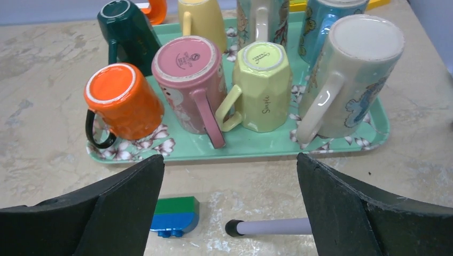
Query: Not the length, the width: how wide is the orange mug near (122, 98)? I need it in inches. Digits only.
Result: 3.6
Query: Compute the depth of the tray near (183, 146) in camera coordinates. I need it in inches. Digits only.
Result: 13.8
